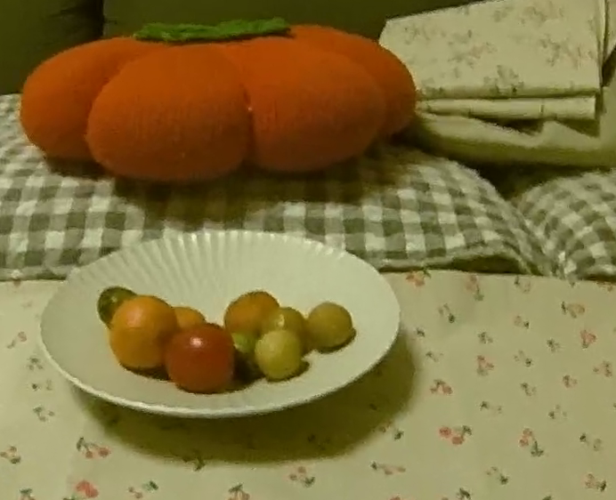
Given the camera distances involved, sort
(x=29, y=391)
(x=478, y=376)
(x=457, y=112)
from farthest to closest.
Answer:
(x=457, y=112) > (x=478, y=376) > (x=29, y=391)

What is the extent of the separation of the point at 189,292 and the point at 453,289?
0.608 feet

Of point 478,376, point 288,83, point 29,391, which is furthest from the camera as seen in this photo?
point 288,83

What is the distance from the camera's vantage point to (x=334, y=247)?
0.46m

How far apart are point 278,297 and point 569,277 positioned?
23.1 cm

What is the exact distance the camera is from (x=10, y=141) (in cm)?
65.6

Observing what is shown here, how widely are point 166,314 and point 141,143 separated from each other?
0.578 feet

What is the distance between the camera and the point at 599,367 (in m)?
0.40

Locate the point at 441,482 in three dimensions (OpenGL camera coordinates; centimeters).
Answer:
(6.7, -11.1, -30.8)

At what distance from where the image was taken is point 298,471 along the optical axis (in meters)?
0.31

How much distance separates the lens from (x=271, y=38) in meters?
0.56

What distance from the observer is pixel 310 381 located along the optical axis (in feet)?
1.13

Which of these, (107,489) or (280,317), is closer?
(107,489)

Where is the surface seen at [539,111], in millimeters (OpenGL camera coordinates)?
(232, 144, -632)

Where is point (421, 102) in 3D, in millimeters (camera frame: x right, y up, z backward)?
(122, 159, -696)

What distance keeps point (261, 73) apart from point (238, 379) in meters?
0.26

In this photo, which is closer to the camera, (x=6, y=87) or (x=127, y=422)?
(x=127, y=422)

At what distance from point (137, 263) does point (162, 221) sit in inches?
2.42

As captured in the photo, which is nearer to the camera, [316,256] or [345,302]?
[345,302]

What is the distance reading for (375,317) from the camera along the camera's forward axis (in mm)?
388

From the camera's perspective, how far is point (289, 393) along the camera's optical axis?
1.086 ft

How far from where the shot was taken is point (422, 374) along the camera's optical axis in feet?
1.30

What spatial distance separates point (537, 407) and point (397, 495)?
0.12 meters
